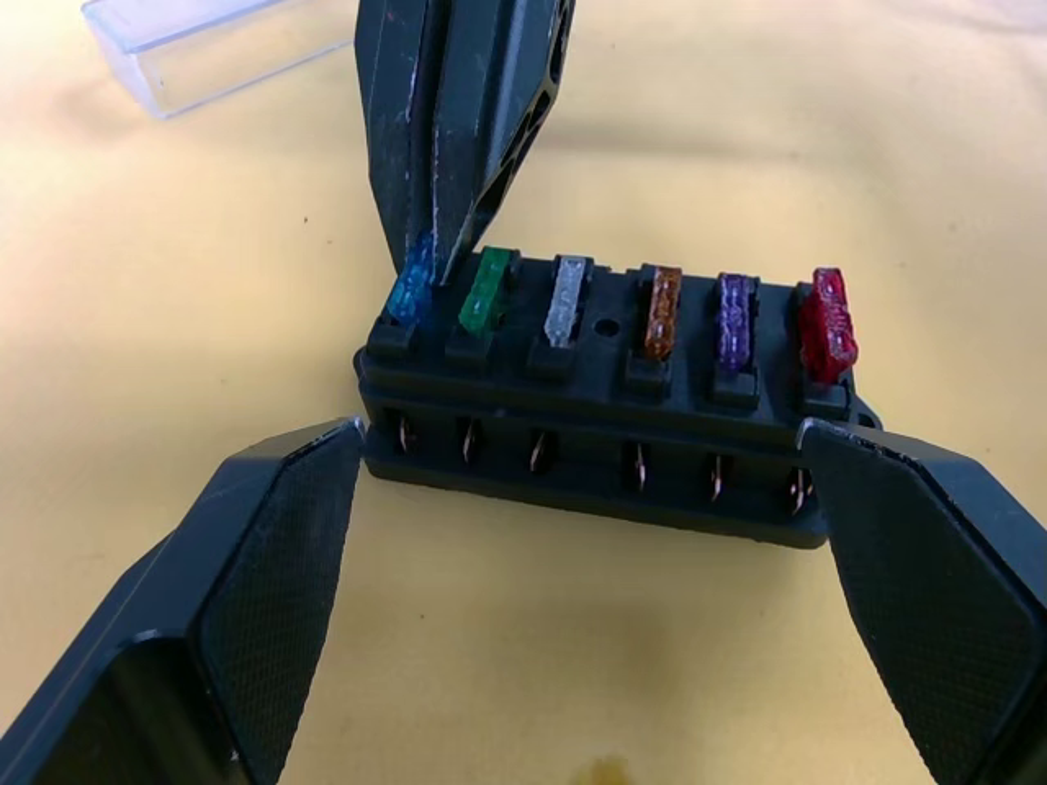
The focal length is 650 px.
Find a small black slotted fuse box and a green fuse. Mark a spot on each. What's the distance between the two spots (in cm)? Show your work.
Small black slotted fuse box: pixel (645, 393), depth ≈ 11.4 cm
Green fuse: pixel (481, 309), depth ≈ 11.8 cm
Gap across the image ≈ 3.3 cm
Depth gap = 11.8 - 11.4 = 0.4 cm
Distance = sqrt(gap across the image^2 + depth gap^2) = sqrt(3.3^2 + 0.4^2) = 3.3 cm
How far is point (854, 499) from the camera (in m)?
0.09
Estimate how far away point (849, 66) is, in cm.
22.6
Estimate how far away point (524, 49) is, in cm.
10.9
